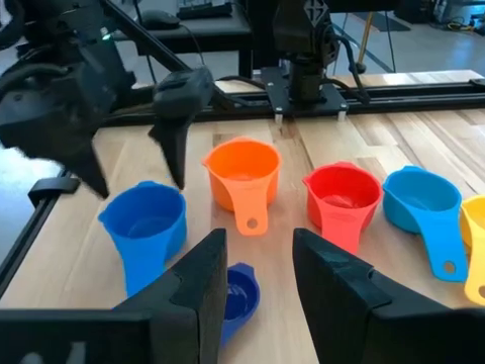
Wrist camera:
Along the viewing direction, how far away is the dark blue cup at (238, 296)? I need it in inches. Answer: 11.1 in
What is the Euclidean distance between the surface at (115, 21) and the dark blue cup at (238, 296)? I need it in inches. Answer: 15.8 in
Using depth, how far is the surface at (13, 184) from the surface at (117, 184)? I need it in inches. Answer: 65.4 in
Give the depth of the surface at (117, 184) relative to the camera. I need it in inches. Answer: 16.8 in
